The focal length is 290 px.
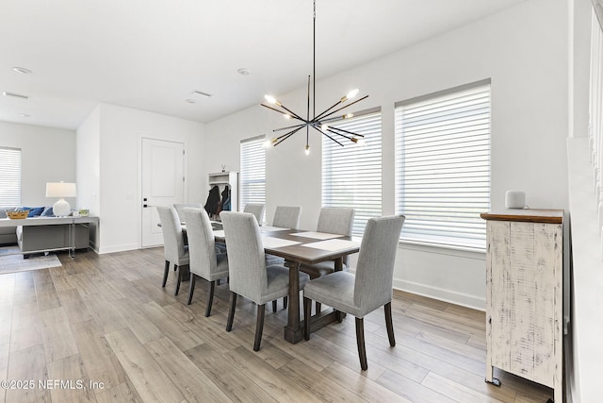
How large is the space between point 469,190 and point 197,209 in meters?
2.66

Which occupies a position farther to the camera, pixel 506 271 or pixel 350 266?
pixel 350 266

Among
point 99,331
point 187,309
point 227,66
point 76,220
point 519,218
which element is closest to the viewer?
point 519,218

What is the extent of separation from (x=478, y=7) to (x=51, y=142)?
8.78m

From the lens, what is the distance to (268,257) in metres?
3.40

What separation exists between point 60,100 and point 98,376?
17.0 ft

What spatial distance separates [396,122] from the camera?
11.1 ft

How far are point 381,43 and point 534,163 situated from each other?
76.5 inches

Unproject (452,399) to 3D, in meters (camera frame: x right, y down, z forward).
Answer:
(0.83, 1.08, 1.58)

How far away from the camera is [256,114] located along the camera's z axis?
17.4ft

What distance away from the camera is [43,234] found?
500 cm

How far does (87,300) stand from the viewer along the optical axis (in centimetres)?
301

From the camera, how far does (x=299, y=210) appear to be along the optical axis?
3.66 m

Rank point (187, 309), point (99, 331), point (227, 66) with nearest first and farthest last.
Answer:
1. point (99, 331)
2. point (187, 309)
3. point (227, 66)

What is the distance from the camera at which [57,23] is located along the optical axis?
2785 mm

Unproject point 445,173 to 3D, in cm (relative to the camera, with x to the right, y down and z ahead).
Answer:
(153, -30, 306)

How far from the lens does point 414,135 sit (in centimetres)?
330

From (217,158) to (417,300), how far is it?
16.4 ft

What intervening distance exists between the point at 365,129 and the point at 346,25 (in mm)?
1282

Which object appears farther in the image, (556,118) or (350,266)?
(350,266)

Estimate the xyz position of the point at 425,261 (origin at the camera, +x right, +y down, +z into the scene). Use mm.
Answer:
(1363, 663, 3164)

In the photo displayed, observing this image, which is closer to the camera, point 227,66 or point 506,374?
point 506,374

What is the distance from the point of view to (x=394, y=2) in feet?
8.22
